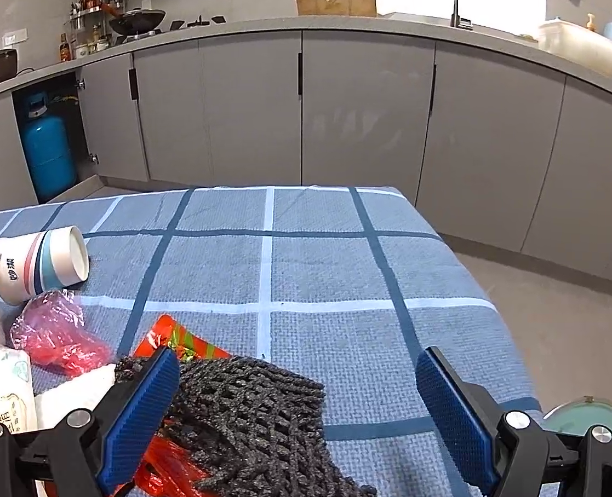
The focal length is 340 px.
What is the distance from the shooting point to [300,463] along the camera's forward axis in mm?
110

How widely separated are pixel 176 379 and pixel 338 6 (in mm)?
1544

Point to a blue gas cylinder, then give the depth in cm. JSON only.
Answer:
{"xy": [48, 147], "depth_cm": 136.9}

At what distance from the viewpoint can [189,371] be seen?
0.492ft

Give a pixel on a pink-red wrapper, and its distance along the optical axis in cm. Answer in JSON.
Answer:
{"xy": [56, 334], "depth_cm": 19.2}

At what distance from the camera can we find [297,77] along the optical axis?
3.417ft

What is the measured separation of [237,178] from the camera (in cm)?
135.5

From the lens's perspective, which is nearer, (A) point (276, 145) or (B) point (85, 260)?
(B) point (85, 260)

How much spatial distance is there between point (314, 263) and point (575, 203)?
1.09 metres

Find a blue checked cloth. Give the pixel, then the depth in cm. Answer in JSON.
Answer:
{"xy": [322, 273], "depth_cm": 29.2}

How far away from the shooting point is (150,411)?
0.270ft

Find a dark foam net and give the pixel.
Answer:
[273,454]

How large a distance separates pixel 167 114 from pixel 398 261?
1.34m

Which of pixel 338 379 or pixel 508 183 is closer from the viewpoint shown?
pixel 338 379

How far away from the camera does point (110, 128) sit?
1.46 m

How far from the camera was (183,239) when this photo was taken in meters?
0.33

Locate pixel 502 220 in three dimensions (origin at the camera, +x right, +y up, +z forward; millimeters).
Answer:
(679, 101, 1028)

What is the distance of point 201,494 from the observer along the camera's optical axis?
0.10m

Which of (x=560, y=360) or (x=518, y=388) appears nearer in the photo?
(x=518, y=388)

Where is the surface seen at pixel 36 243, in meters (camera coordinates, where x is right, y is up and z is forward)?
(-0.236, 0.007, 0.228)

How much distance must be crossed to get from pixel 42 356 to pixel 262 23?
1.15 meters
